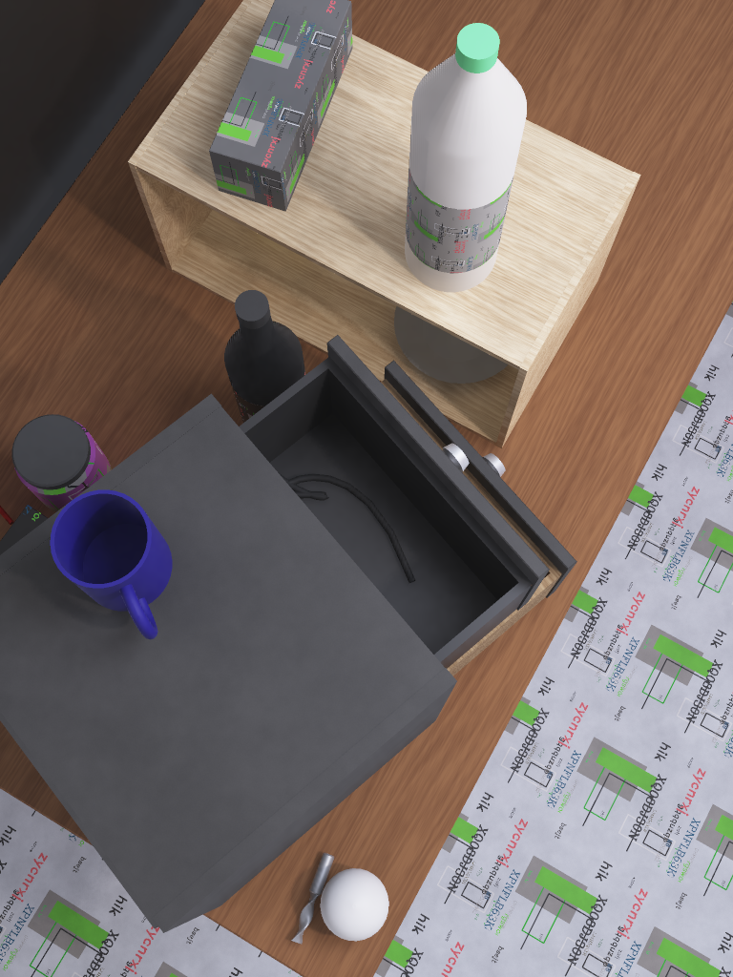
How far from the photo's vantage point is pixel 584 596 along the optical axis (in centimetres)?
205.6

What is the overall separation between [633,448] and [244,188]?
0.513 m

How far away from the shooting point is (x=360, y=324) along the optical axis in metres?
1.351

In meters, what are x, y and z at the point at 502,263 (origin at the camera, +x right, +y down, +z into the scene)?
(0.129, -0.213, 1.127)

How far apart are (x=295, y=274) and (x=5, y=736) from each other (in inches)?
23.60

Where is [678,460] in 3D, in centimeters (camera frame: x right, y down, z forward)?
(55.8, -5.0, 212.4)

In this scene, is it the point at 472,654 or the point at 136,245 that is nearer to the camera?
the point at 472,654

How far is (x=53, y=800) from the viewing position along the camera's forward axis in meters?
1.214

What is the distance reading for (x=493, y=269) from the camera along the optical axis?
1.125m

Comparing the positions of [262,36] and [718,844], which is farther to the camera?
[718,844]

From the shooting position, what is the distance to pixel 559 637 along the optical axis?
2037mm

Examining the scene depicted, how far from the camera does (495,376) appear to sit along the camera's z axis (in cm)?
133.2

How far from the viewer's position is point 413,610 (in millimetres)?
1088

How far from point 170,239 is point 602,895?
1.263 metres

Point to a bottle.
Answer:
[261, 355]

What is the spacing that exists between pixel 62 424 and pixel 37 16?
425 millimetres

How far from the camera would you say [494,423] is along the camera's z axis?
51.84 inches
